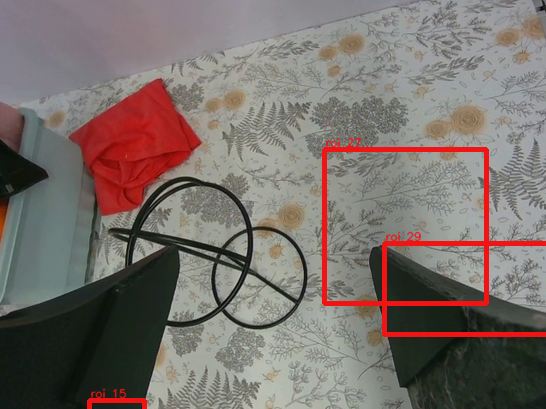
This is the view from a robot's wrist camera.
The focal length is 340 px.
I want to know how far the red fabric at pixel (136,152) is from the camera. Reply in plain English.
Looks like 56.7 centimetres.
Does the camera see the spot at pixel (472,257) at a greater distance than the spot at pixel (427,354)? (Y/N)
Y.
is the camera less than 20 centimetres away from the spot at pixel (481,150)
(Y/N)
N.
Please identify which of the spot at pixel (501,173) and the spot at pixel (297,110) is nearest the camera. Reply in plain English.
That would be the spot at pixel (501,173).
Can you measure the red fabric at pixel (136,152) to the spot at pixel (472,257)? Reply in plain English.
Looks like 52.5 centimetres.
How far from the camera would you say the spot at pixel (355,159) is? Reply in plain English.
Estimated at 49.3 centimetres.
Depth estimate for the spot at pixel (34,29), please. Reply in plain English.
Estimated at 56.4 centimetres.
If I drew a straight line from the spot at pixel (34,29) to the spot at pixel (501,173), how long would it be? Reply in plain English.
75.4 centimetres
